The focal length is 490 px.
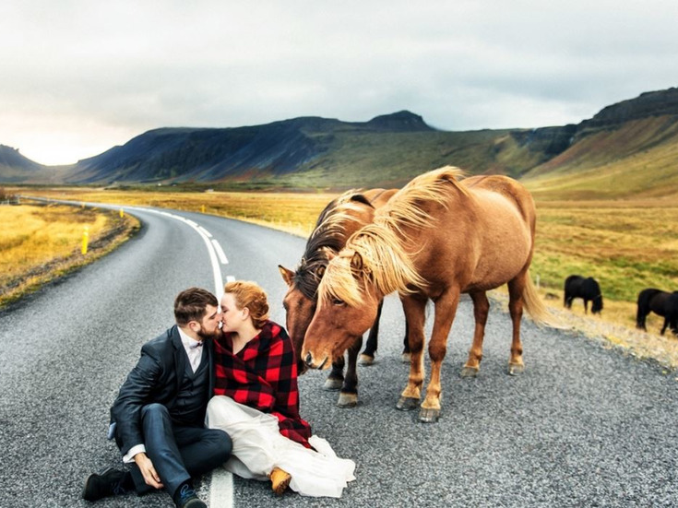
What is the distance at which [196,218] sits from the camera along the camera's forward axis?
114ft

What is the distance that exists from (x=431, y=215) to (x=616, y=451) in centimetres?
241

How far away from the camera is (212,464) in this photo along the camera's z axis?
3327mm

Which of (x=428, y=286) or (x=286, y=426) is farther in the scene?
(x=428, y=286)

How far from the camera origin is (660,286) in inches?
1066

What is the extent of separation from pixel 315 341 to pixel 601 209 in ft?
262

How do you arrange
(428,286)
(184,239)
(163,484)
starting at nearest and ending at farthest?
(163,484), (428,286), (184,239)

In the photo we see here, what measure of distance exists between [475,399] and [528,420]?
25.1 inches

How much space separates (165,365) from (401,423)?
6.55ft

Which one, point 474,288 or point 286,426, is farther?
point 474,288

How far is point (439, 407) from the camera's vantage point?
4.27 metres

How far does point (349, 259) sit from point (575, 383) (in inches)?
115

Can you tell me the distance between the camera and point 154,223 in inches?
1193

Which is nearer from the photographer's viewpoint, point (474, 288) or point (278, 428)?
point (278, 428)

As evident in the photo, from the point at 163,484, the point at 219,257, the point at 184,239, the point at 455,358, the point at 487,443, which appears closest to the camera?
the point at 163,484

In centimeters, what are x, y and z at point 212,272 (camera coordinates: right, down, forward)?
(-290, 43, 1168)

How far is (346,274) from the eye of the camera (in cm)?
377

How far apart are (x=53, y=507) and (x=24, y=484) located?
0.42 m

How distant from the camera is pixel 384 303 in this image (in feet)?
29.9

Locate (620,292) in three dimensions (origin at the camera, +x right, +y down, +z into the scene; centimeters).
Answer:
(1476, 203, 2479)

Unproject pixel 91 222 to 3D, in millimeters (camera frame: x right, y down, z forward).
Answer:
(-15883, -2027, 33309)

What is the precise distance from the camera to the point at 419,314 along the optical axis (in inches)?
178

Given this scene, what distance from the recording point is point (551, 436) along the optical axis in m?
3.80
